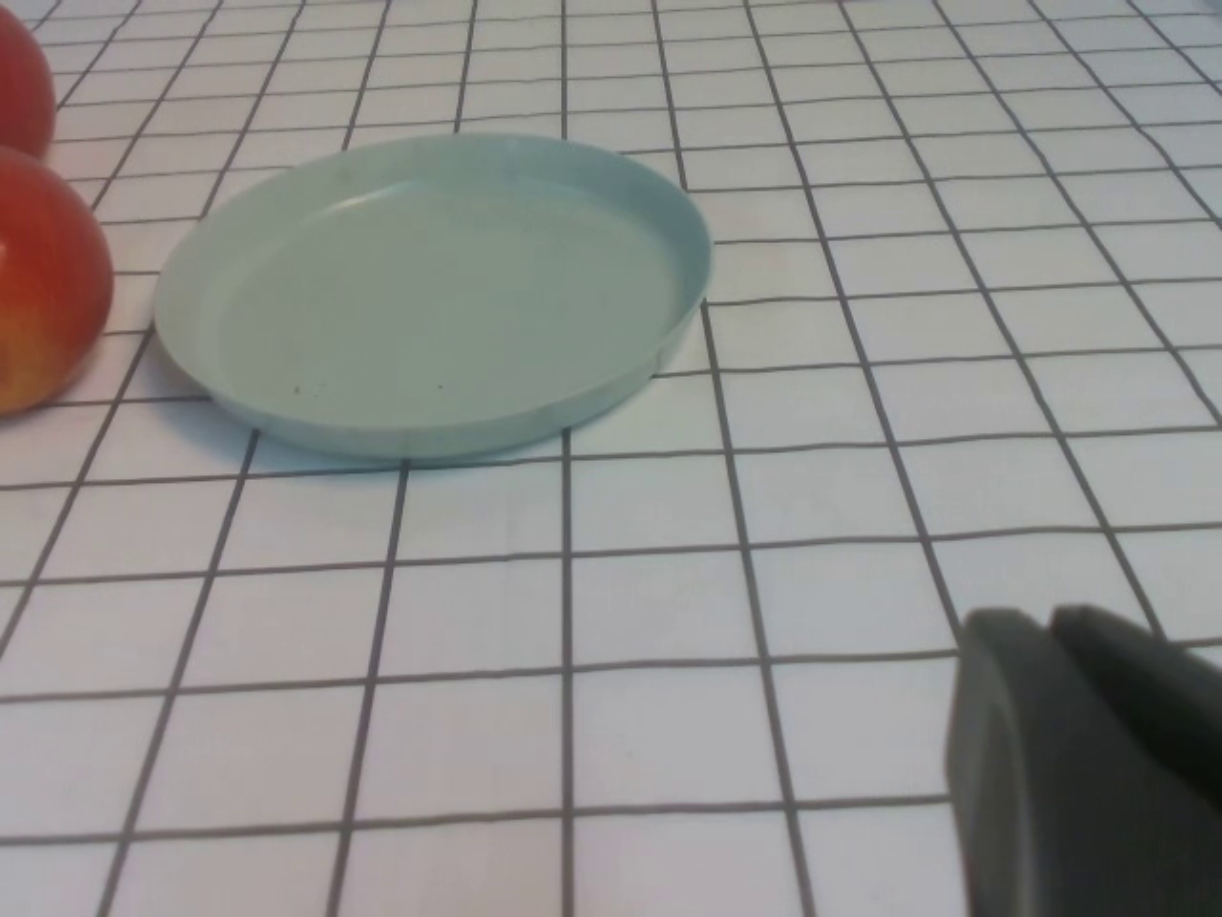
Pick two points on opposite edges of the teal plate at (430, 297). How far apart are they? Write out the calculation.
Real size ≈ 18.7 cm
Edge pixels: (155, 298), (699, 298)
Size in pixels = 699 - 155 = 544 px
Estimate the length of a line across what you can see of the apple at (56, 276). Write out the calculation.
Real size ≈ 6.8 cm
Edge pixels: (56, 176), (56, 392)
Size in pixels = 392 - 176 = 216 px
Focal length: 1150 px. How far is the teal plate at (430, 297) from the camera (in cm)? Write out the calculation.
Depth = focal length · real size / size in pixels = 1150 · 18.7 / 544 = 39.5 cm
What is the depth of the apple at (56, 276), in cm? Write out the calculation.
Depth = focal length · real size / size in pixels = 1150 · 6.8 / 216 = 36.2 cm
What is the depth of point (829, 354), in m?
0.398
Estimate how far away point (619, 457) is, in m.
0.360
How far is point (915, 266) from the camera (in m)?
0.438
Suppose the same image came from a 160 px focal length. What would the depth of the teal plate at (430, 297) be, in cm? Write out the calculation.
Depth = focal length · real size / size in pixels = 160 · 18.7 / 544 = 5.5 cm
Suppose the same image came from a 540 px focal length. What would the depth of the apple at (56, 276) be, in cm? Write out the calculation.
Depth = focal length · real size / size in pixels = 540 · 6.8 / 216 = 17.0 cm
